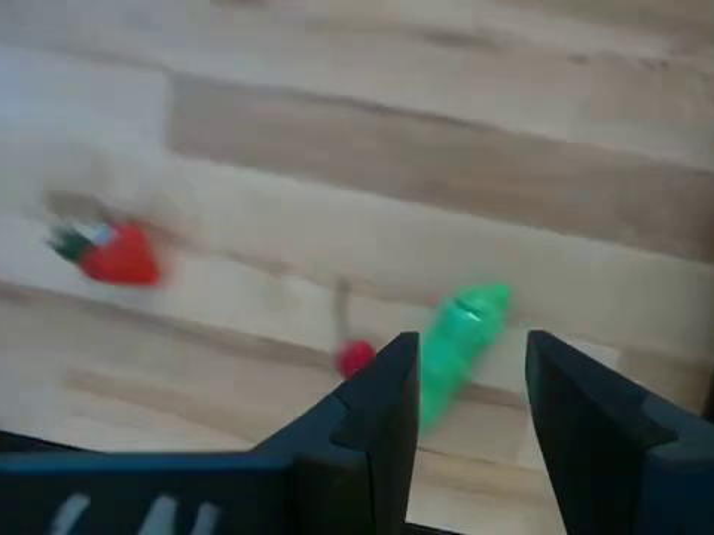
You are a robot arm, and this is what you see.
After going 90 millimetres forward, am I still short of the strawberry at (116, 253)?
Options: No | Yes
Yes

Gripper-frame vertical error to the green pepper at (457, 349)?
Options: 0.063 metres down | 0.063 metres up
0.063 metres down

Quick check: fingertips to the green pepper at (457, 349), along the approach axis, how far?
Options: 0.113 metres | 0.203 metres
0.113 metres

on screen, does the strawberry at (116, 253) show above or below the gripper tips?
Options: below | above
above

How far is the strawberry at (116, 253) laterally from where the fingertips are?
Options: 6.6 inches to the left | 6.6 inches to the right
6.6 inches to the left

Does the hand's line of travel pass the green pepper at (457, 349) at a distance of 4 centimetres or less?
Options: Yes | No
No

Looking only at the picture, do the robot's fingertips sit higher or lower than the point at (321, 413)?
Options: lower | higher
higher

